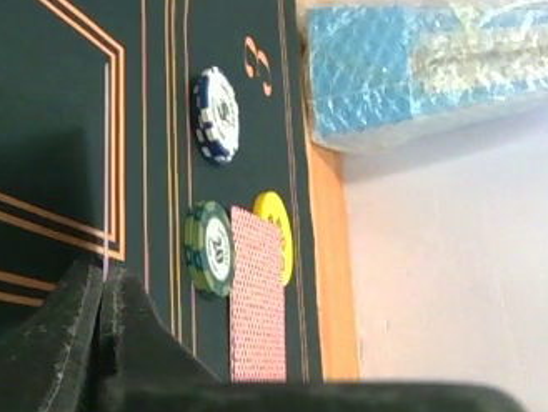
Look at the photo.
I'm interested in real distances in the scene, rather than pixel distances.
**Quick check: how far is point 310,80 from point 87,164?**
31.0 cm.

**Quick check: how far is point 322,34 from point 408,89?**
7.0 cm.

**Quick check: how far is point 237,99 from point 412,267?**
25.9 cm.

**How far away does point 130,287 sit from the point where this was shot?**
12.5 cm.

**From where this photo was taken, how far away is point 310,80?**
50.9 cm.

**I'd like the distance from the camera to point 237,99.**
36.8 cm.

